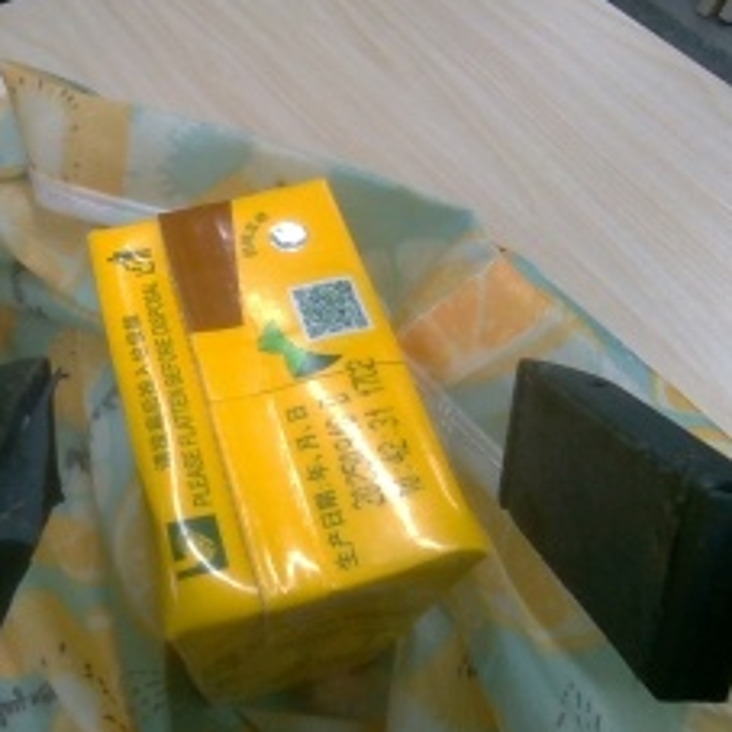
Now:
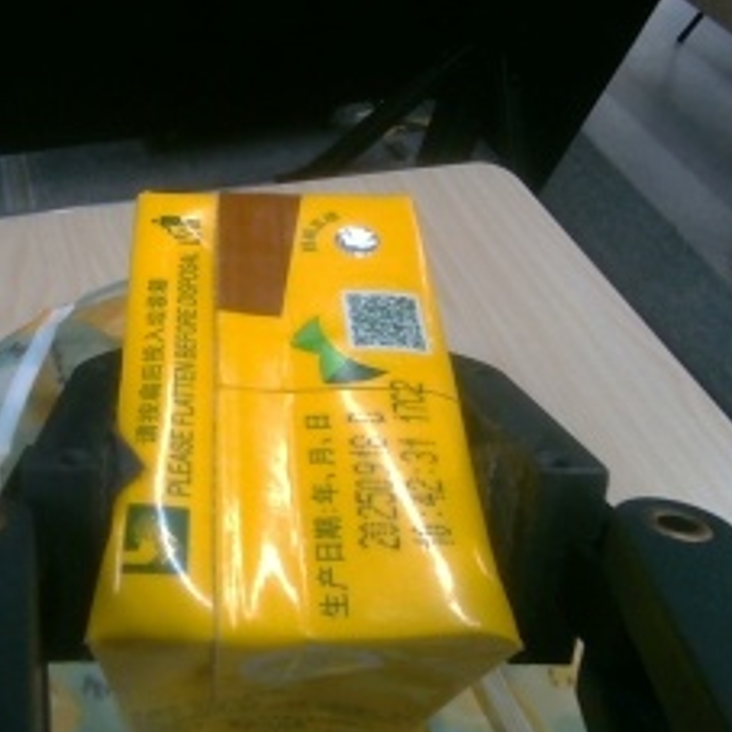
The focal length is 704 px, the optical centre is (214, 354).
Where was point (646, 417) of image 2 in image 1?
[674, 145]
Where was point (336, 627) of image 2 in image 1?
moved
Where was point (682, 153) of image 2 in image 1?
out of view
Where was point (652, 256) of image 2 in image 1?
hidden
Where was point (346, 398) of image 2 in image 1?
moved
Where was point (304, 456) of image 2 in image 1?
moved
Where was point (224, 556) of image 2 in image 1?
moved
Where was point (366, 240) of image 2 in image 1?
moved
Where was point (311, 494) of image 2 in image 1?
moved
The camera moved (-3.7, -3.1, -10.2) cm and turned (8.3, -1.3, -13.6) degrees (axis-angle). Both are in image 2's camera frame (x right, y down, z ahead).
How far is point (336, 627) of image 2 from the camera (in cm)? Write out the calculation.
Same point in image 1: it moved, so can't triangulate
Estimated depth ≈ 6.7 cm
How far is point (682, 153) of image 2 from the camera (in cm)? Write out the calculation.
Same point in image 1: out of view, so can't triangulate
Estimated depth ≈ 166.7 cm
